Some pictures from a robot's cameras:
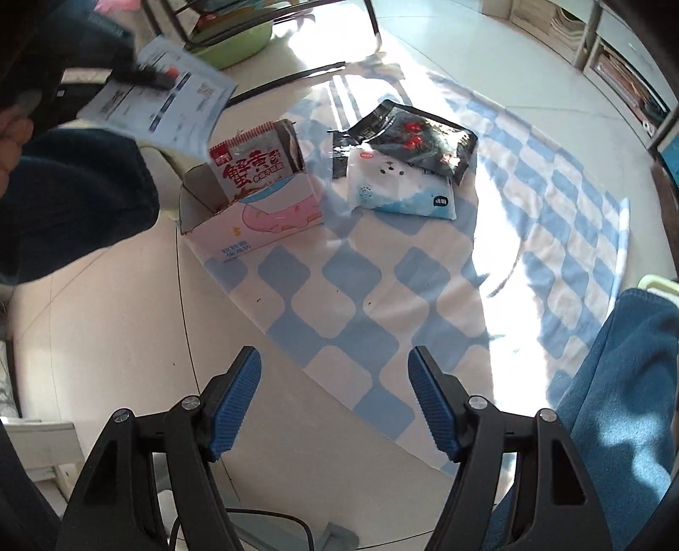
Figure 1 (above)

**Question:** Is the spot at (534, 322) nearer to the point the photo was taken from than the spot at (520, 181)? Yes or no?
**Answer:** yes

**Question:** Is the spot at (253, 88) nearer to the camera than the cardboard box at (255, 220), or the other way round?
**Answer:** The cardboard box at (255, 220) is in front.

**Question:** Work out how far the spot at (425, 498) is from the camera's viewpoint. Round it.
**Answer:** That's 0.21 m.

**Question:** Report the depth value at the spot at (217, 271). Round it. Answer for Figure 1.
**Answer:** 0.33 m, roughly.

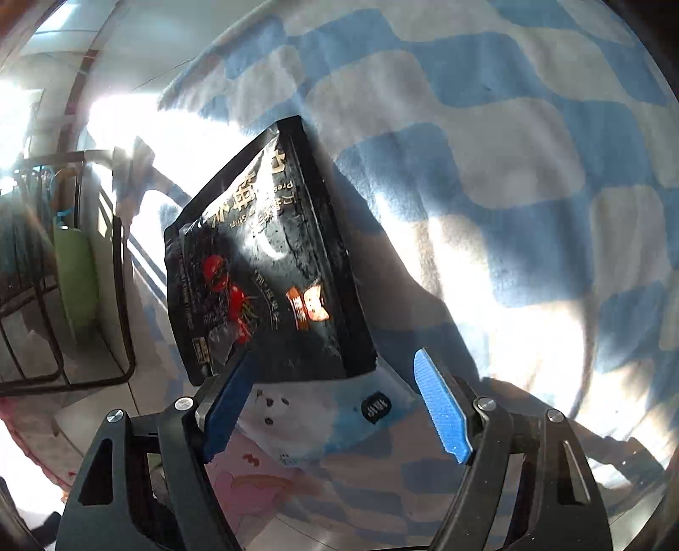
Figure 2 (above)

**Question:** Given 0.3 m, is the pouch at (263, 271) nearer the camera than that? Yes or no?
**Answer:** yes

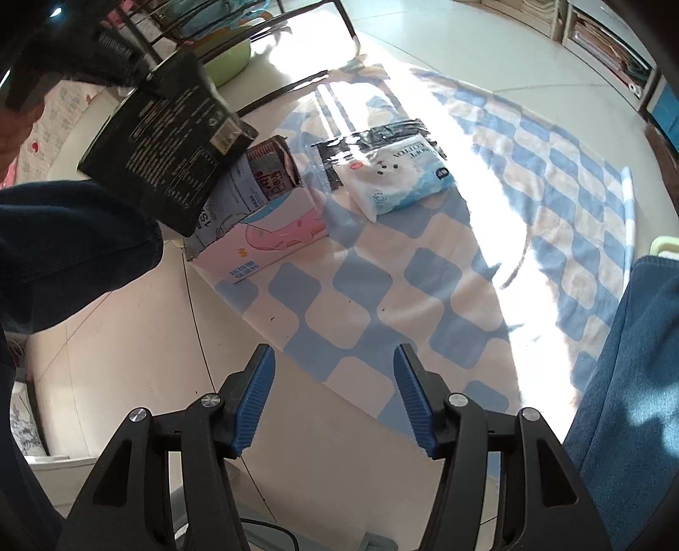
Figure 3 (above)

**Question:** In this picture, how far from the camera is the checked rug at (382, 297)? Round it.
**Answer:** Depth: 0.29 m.

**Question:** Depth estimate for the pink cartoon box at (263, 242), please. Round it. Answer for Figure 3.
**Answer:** The depth is 0.28 m.

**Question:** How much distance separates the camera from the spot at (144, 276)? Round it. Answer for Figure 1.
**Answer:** Its depth is about 0.35 m.

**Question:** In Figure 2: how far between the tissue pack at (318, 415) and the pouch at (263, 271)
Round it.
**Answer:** Somewhere around 0.09 m.

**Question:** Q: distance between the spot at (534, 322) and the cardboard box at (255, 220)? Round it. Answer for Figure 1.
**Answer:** 0.37 m or so.

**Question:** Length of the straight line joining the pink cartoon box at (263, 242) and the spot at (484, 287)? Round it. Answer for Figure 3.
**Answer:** Straight line: 0.26 m.

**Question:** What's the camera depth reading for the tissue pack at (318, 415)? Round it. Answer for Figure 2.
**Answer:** Around 0.14 m.

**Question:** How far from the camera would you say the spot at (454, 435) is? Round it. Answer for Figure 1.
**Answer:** Looks like 0.07 m.

